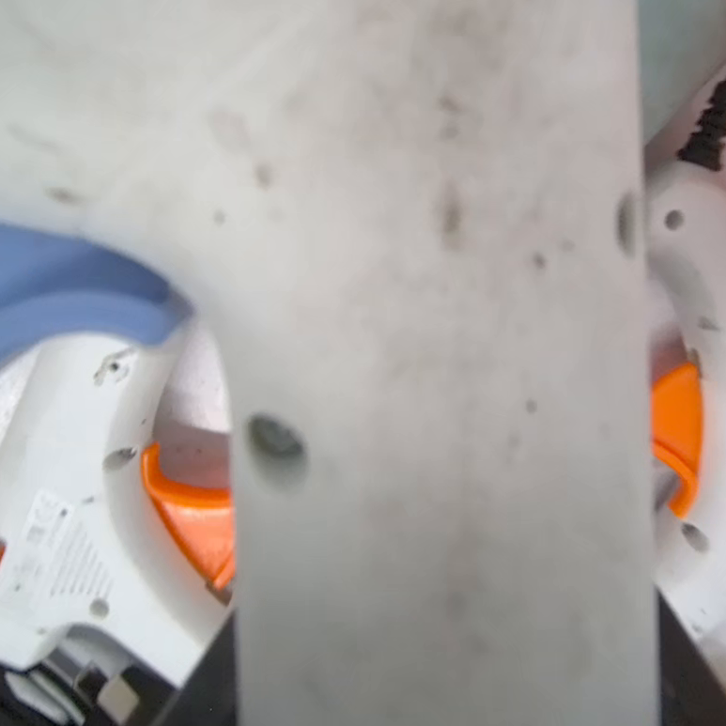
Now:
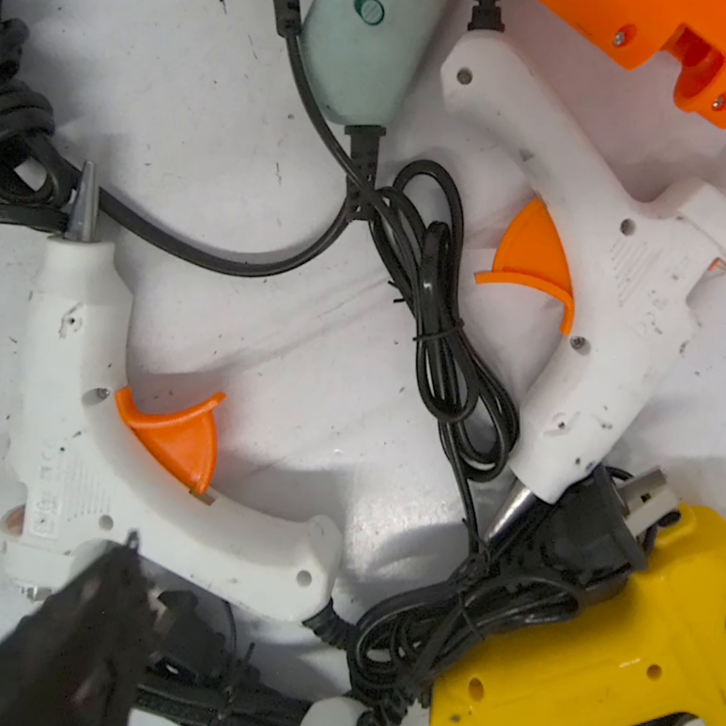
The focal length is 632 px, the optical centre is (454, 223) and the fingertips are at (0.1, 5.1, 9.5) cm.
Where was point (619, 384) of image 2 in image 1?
[725, 590]
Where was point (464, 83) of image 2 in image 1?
[671, 228]
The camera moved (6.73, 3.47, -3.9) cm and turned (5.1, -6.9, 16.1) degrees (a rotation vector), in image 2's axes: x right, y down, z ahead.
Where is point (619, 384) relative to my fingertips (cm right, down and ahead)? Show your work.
Match in image 1: (725, 590)
Lens distortion: small
With the camera's turn undone = (725, 590) rotated by (-5.1, 6.9, -16.1) degrees = (953, 585)
Disparity in x = 953 − 619 = 334 px
Pixels from centre = 953 − 454 = 499 px
Depth = (focal length × move right − pixels from centre × move ahead) / disparity = (632 × 6.73 − 499 × (-3.9)) / 334 = (4253.36 − (-1946.1)) / 334 = 6199.46 / 334 = 18.6 cm
Right of the camera ≈ 4.9 cm
Down from the camera ≈ 4.4 cm
From the fingertips = (right, down, depth) − fingertips = (4.9, 4.4, 18.6) − (0.1, 5.1, 9.5) = (4.8, -0.7, 9.1) cm
Between the fingers? no
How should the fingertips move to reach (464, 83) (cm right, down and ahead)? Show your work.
Match in image 1: (671, 228)
Lens distortion: small
With the camera's turn undone = (671, 228) rotated by (-5.1, 6.9, -16.1) degrees = (760, 211)
Disparity in x = 760 − 464 = 296 px
Pixels from centre = 760 − 454 = 306 px
Depth = (focal length × move right − pixels from centre × move ahead) / disparity = (632 × 6.73 − 306 × (-3.9)) / 296 = (4253.36 − (-1193.4)) / 296 = 5446.76 / 296 = 18.4 cm
Right of the camera ≈ 0.3 cm
Down from the camera ≈ -3.8 cm
From the fingertips = (right, down, depth) − fingertips = (0.3, -3.8, 18.4) − (0.1, 5.1, 9.5) = (0.2, -8.9, 8.9) cm
Between the fingers? no
